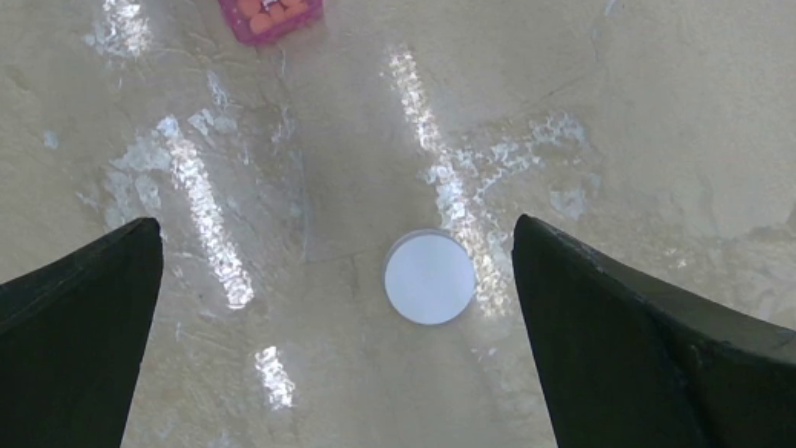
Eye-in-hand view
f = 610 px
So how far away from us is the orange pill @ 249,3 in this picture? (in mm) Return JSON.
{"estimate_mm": 249}
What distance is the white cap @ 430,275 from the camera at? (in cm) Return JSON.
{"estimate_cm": 25.6}
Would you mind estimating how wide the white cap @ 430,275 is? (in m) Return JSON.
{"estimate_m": 0.038}
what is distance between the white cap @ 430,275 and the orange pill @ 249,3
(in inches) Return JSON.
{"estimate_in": 5.4}
